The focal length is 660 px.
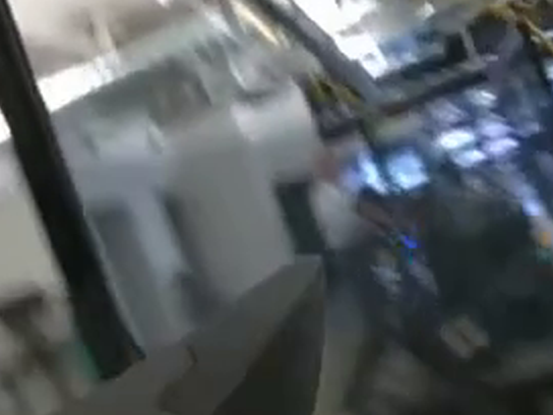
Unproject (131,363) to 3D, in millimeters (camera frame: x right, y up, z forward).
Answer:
(-149, -164, 756)

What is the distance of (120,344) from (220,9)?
432.9 cm

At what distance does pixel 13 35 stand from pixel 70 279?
269 millimetres

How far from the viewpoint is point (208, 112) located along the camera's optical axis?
495.0cm

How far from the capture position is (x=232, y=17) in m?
4.846

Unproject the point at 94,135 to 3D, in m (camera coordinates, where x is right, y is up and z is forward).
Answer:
(-1.222, 0.508, 4.857)

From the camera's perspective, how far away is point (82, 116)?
4846mm

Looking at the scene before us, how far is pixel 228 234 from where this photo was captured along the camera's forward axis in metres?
4.957

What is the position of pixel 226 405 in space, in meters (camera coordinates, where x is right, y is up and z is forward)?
(-0.004, -0.019, 0.065)

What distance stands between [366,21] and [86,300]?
466.5 centimetres

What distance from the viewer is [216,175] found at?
194.87 inches

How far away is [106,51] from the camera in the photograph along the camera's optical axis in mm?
4885

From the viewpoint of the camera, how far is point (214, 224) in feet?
16.222

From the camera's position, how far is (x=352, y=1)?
16.402ft

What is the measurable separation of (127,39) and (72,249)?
14.469ft

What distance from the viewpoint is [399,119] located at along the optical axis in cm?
479.1
